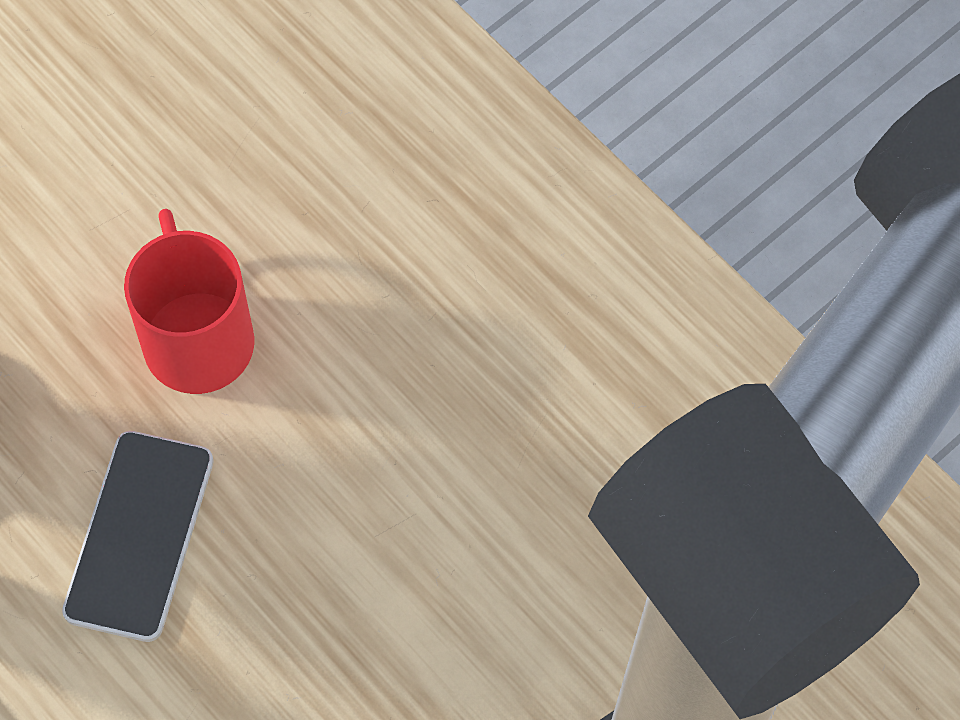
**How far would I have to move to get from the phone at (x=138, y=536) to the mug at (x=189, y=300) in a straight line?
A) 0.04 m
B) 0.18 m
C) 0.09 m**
B

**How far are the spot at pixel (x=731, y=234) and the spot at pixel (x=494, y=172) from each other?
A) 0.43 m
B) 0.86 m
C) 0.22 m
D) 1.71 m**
B

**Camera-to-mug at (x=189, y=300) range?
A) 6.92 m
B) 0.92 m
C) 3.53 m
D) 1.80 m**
D

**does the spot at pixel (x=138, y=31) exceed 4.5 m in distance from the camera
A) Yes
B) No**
B

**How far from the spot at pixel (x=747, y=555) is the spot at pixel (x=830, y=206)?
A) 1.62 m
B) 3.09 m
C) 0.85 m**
A

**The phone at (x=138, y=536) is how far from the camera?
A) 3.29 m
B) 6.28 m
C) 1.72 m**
C

